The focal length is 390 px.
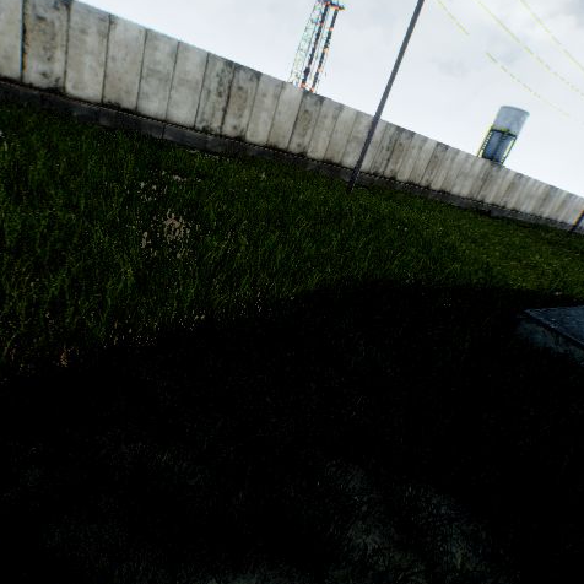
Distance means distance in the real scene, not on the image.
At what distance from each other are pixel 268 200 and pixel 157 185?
3125 millimetres

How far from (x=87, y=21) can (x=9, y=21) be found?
7.46 ft

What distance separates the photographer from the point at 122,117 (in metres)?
14.6

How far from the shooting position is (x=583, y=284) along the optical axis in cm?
1486

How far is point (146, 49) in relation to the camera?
45.8 feet

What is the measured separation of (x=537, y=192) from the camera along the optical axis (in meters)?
35.7

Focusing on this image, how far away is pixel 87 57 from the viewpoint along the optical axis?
1310 centimetres

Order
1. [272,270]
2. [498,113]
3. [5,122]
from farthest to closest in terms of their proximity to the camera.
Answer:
[498,113] > [5,122] > [272,270]

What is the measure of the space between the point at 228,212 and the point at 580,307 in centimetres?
858

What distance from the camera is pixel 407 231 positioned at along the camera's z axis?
14.0 meters

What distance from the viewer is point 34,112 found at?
11738mm

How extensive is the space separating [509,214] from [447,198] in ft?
32.4

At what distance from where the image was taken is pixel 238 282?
235 inches

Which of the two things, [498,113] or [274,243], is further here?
[498,113]

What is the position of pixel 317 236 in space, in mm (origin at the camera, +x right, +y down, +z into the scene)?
(564, -1308, 9155)

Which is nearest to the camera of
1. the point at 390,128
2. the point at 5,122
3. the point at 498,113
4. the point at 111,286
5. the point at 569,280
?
the point at 111,286

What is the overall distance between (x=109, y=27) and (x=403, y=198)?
16142 millimetres

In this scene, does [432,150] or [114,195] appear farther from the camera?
[432,150]

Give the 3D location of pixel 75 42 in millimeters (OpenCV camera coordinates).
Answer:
(-7259, -8358, 12719)

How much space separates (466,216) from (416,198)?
10.5ft

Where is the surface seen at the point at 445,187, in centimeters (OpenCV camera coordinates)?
(1072, -738, 2796)

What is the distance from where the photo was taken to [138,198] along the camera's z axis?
26.4ft

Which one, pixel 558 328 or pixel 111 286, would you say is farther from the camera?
pixel 558 328
